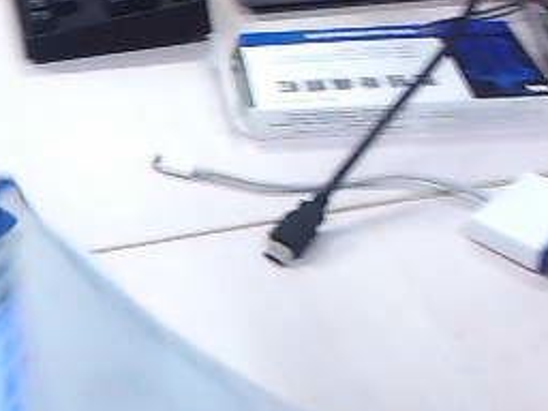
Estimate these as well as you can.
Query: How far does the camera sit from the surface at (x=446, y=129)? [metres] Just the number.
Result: 0.615
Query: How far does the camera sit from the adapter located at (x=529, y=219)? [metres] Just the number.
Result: 0.541
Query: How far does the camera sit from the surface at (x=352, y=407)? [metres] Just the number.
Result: 0.453
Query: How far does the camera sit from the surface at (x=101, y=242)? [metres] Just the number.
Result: 0.524
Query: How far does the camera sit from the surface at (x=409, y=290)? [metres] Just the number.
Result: 0.514
